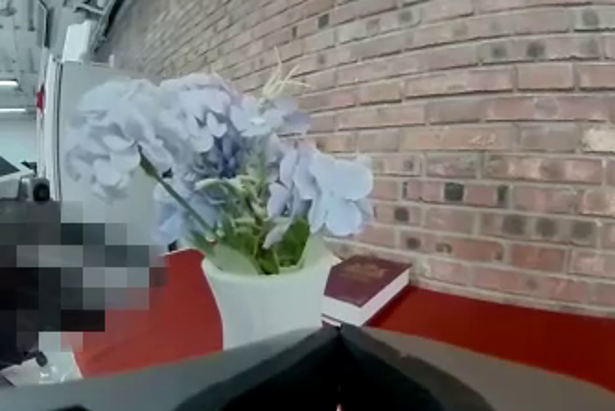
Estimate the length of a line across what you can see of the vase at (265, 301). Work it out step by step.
Actual span ≈ 6.2 cm
Edges: (218, 304), (323, 298)
Span in the image = sqrt((323 - 218)^2 + (304 - 298)^2) = 105 px
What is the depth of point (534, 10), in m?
0.42
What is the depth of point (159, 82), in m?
1.23
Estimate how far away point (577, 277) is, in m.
0.43
